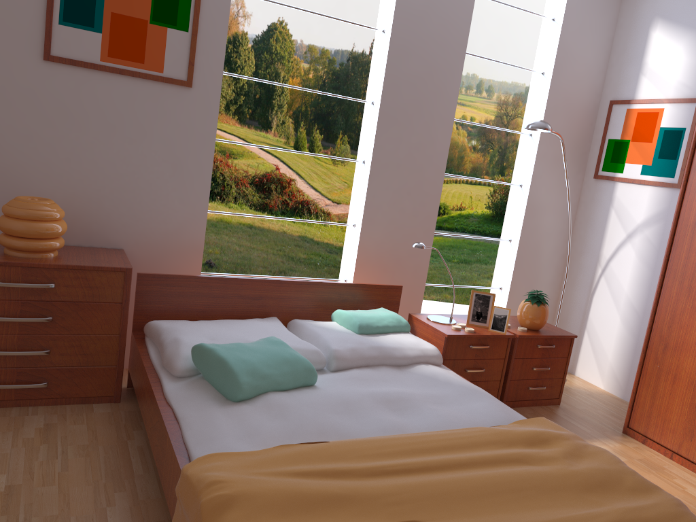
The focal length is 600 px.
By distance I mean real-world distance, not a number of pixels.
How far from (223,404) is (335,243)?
12.0 ft

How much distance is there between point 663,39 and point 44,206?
3.57m

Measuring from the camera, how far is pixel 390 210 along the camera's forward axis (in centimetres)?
355

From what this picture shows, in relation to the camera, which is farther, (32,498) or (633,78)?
(633,78)

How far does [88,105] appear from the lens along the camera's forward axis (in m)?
2.75

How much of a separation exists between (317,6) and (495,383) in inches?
142

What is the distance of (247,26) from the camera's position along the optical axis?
501cm

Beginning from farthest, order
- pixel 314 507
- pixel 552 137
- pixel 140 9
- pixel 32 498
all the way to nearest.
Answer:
pixel 552 137
pixel 140 9
pixel 32 498
pixel 314 507

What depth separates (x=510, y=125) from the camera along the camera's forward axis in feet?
18.8

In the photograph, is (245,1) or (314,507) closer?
(314,507)

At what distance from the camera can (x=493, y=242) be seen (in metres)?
5.92

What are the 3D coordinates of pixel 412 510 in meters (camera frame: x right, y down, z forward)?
(0.17, 0.67, 1.61)

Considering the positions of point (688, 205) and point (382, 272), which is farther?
point (382, 272)

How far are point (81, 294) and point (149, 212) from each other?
1.96ft

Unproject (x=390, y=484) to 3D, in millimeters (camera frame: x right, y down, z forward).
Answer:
(119, 627, 1687)

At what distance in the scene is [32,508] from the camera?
1890 millimetres

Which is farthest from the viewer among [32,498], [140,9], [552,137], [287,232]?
[287,232]

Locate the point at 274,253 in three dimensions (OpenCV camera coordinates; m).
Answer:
(-0.67, -0.07, 5.52)

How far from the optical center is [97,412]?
2.57 meters

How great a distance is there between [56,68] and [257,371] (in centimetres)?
165

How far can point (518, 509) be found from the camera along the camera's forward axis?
1.70 meters

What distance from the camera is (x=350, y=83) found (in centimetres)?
541

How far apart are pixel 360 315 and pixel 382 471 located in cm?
129
